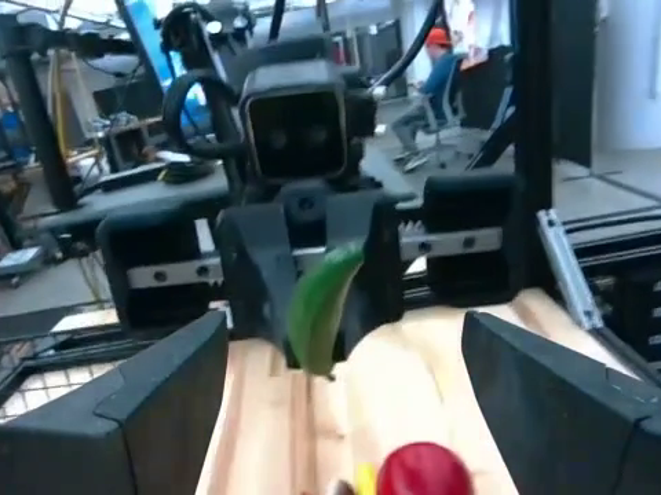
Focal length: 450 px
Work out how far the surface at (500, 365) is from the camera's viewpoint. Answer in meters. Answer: It's roughly 0.090 meters from the lens.
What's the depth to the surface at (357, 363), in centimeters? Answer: 51.8 centimeters.
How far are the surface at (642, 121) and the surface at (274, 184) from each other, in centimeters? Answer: approx 416.4 centimeters
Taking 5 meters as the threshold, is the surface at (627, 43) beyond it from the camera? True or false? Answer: false
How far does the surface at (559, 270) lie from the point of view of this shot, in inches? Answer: Approximately 21.5 inches.
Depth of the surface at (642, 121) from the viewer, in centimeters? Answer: Maybe 349.6 centimeters.
